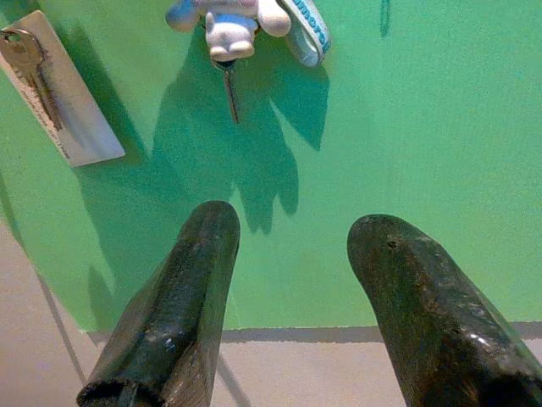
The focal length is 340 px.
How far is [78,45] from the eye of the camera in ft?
0.62

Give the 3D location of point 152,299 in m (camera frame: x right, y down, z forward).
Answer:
(-0.021, 0.018, 0.062)

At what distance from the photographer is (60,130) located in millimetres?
211

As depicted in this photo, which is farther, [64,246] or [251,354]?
[251,354]

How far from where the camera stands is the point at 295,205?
0.24 meters

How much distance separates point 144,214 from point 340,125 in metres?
0.15

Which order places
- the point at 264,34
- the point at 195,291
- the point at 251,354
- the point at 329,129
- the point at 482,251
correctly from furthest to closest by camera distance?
the point at 251,354, the point at 482,251, the point at 329,129, the point at 264,34, the point at 195,291

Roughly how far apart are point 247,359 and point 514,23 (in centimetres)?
36.4

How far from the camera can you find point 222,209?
0.10 metres

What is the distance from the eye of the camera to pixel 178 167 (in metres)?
0.23

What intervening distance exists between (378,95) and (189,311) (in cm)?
17.4

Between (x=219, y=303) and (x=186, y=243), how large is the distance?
0.01 m

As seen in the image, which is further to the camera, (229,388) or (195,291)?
(229,388)

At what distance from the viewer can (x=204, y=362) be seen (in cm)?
6.5

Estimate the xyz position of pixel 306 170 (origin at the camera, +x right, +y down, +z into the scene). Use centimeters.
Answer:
(2.6, -2.0, 22.2)

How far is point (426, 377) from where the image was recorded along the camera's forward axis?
64mm

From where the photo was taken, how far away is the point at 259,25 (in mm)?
156
